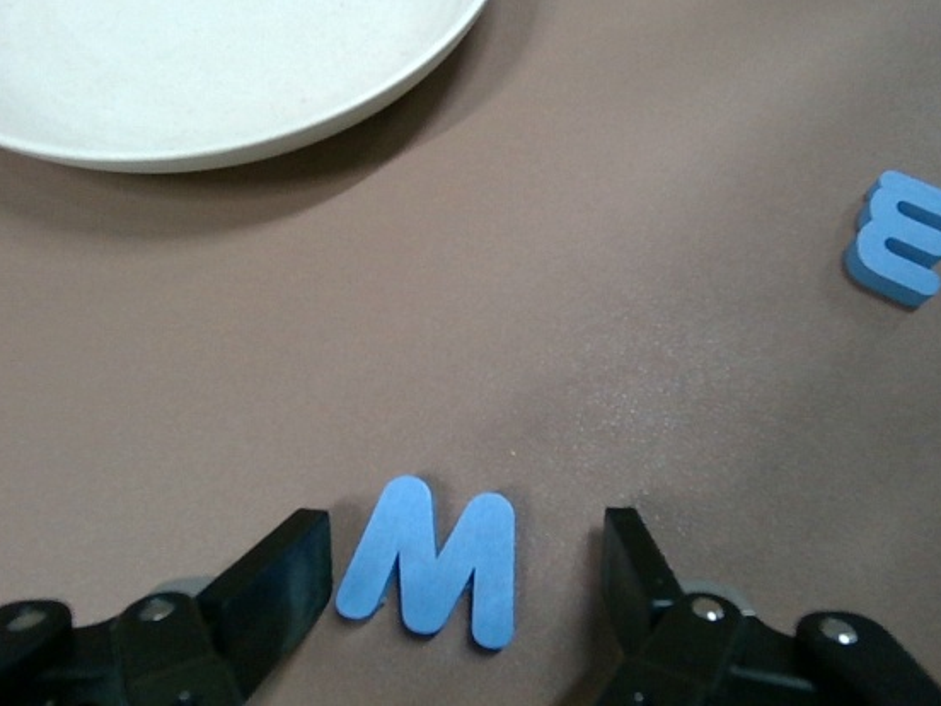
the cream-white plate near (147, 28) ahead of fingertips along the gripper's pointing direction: 0.062 meters
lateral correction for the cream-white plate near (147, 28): left
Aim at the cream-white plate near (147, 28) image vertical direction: up
